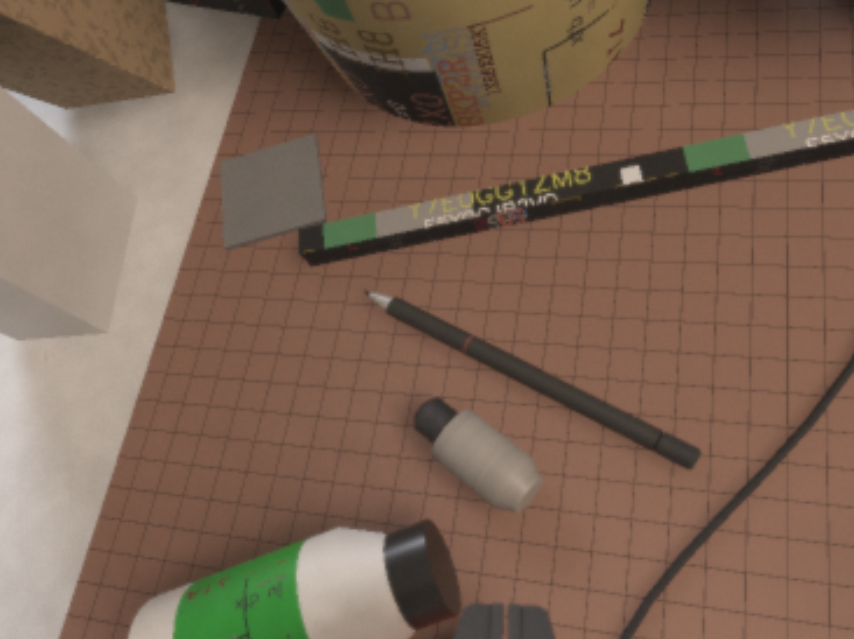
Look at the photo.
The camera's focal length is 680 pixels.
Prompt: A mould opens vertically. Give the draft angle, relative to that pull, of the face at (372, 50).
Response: 7°.

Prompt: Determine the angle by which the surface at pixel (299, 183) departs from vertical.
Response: 90°.

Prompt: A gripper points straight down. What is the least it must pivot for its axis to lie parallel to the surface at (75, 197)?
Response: 0°.

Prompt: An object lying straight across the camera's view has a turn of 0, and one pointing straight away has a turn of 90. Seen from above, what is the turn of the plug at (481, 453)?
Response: 42°.

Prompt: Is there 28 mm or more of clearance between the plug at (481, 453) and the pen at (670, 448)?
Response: No.

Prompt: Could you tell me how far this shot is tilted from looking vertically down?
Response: 29°.

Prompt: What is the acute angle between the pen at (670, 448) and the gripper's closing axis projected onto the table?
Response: 29°.

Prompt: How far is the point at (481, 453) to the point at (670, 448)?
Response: 61 mm.

